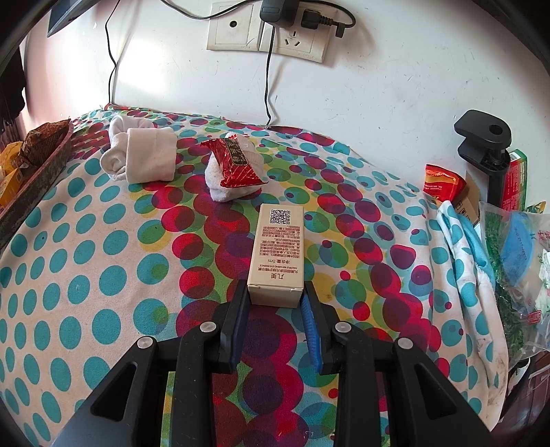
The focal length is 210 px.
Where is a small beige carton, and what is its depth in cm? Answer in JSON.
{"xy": [275, 275], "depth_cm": 10.8}
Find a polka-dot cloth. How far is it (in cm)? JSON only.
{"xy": [109, 263], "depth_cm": 12.1}
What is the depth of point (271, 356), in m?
0.106
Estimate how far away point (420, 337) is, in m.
0.110
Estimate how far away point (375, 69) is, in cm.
18.0
